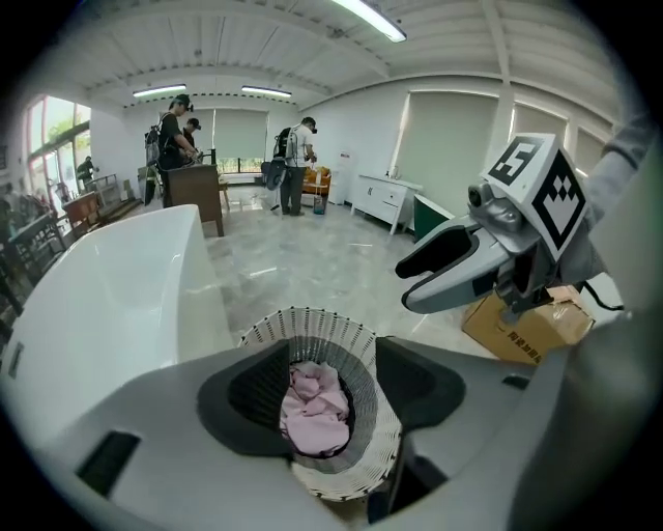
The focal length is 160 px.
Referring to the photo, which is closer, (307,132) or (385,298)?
(385,298)

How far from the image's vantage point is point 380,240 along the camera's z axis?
83.41 inches

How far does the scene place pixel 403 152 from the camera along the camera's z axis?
2323mm

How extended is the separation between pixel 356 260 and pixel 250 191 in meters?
3.984

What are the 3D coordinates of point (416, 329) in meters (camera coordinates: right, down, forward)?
(0.562, 0.423, 0.920)

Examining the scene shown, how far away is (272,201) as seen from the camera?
3057 mm

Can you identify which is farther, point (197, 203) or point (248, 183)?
point (248, 183)

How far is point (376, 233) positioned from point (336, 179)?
1.837 m

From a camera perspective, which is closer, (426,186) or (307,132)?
(307,132)

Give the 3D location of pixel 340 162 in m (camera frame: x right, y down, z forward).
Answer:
(0.187, -2.260, 3.074)

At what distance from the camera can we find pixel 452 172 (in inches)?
72.29

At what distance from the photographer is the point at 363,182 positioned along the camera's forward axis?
8.360 feet

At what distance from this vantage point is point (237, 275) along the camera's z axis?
1069 mm

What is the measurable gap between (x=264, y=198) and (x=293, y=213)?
136.6 centimetres

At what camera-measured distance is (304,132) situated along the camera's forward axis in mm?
1689

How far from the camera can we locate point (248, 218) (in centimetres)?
207.6

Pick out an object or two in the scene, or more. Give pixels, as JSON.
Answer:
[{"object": "cloth", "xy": [317, 410]}, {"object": "basket", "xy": [310, 322]}]

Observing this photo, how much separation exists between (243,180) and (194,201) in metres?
4.002
